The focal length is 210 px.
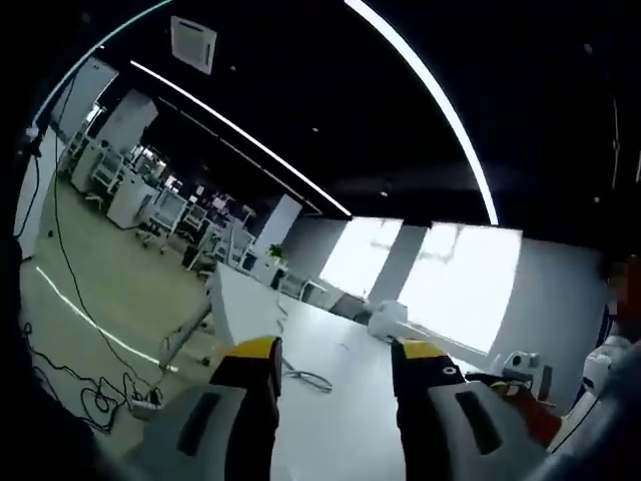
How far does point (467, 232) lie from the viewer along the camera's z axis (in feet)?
9.830

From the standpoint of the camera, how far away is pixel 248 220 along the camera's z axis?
5543 millimetres

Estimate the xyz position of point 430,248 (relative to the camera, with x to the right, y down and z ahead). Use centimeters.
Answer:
(170.3, 9.6, 343.5)

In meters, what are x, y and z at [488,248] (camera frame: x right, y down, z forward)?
(2.386, 0.084, 2.608)

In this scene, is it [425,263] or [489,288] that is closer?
[489,288]

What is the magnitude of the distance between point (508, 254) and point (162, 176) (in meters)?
6.386

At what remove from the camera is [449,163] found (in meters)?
2.435

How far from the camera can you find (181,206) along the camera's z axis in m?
2.499

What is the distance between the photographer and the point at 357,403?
0.248 metres

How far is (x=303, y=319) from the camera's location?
26.06 inches

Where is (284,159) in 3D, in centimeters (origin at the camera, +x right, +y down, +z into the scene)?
(-107.0, -183.1, 433.9)

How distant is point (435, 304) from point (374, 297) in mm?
1213

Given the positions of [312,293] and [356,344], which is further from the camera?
[312,293]

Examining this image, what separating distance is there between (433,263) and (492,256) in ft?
3.423

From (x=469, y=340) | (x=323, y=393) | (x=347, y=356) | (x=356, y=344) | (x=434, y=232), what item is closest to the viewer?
(x=323, y=393)

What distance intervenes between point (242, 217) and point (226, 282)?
210.88 inches

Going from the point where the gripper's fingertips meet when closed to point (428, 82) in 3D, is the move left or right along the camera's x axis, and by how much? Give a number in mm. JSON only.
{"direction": "right", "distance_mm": 919}

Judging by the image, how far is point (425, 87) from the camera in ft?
5.300

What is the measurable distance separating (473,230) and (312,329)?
3.356 metres

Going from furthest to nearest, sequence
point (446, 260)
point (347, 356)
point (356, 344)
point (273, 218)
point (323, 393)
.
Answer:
point (273, 218) → point (446, 260) → point (356, 344) → point (347, 356) → point (323, 393)

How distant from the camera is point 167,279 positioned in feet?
6.138

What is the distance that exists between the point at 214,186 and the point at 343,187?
3.565 meters

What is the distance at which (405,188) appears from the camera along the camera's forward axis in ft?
11.476

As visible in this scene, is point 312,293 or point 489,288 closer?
point 489,288

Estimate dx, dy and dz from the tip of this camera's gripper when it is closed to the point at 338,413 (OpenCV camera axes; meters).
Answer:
(0.009, 0.167, 0.079)

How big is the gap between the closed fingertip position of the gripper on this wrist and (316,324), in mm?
603

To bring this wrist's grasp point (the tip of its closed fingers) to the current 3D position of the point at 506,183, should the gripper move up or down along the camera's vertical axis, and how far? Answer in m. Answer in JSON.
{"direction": "up", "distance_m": 0.857}
